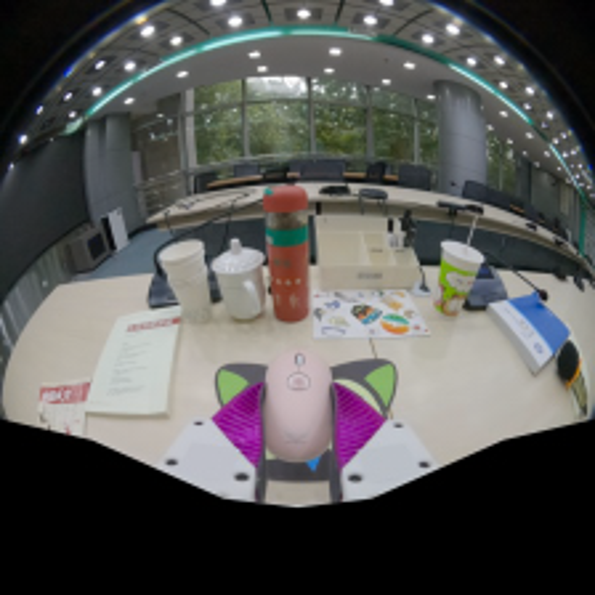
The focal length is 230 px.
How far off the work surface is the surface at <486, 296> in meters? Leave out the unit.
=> 0.025
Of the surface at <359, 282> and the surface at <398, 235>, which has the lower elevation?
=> surface at <359, 282>
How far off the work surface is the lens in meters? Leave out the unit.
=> 0.263
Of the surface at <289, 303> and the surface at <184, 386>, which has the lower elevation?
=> surface at <184, 386>
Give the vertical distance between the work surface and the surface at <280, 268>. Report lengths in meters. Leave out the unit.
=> 0.104
